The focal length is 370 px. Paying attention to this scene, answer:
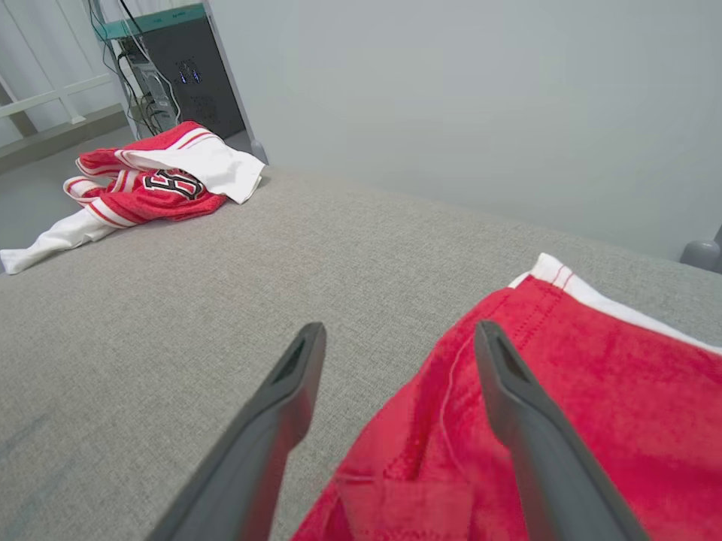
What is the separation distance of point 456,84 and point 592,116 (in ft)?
0.671

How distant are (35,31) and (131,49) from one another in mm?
1029

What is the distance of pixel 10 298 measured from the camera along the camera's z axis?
0.350m

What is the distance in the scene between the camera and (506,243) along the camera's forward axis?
291mm

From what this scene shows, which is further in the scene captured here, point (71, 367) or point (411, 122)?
point (411, 122)

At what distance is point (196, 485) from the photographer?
60 millimetres

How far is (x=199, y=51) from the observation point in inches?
64.75

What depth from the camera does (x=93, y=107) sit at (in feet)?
7.423

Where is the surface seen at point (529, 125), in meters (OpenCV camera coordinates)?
(0.243, -0.210, 0.530)

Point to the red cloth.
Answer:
(628, 391)

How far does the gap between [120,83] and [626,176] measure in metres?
1.811

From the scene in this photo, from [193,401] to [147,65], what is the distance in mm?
1727

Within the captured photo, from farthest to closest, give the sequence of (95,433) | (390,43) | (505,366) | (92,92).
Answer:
(92,92)
(390,43)
(95,433)
(505,366)

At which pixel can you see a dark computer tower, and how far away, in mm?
(191, 76), 1652 mm

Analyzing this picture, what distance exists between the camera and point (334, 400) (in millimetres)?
189

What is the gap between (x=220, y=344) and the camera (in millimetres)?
239

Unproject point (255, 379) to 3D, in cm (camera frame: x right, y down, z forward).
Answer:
(-6.0, 6.2, 21.1)

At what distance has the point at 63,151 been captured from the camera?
2154 millimetres
